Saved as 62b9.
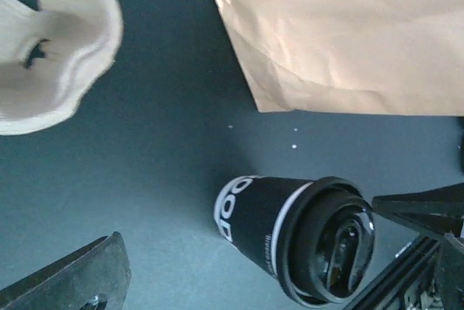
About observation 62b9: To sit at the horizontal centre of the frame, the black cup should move left.
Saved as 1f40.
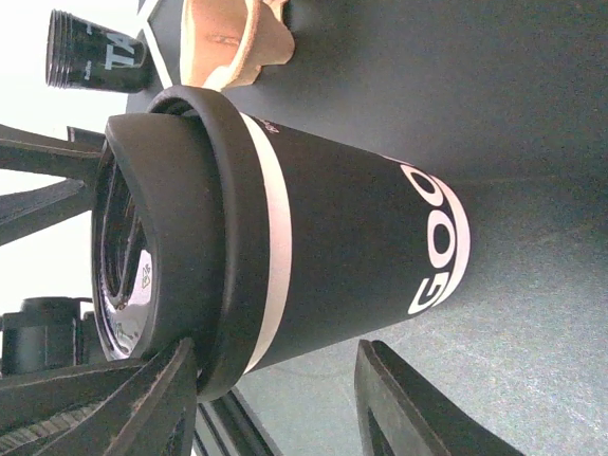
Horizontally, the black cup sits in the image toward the left.
